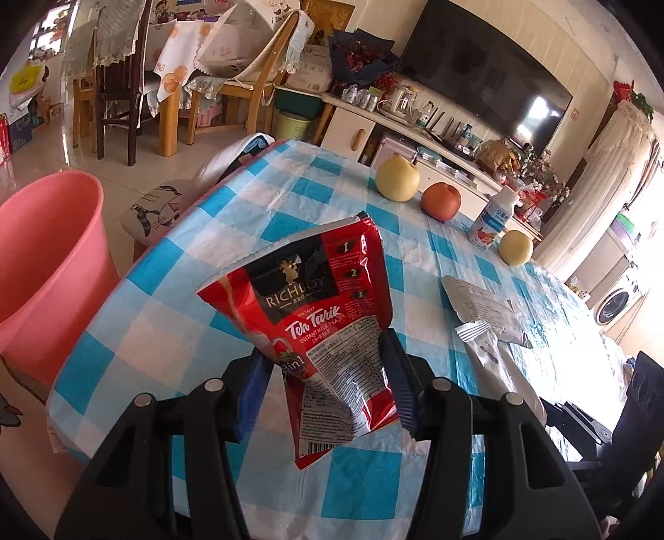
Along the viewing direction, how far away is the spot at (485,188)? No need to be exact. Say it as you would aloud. One hundred thirty-six centimetres.
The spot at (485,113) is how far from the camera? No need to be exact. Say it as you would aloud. One hundred twenty-one centimetres.
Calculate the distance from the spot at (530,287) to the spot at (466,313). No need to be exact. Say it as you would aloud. Thirty-four centimetres.
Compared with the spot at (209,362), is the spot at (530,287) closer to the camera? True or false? False.
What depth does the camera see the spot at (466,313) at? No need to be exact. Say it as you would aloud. Twenty-five centimetres.
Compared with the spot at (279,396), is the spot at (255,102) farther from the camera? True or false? True.
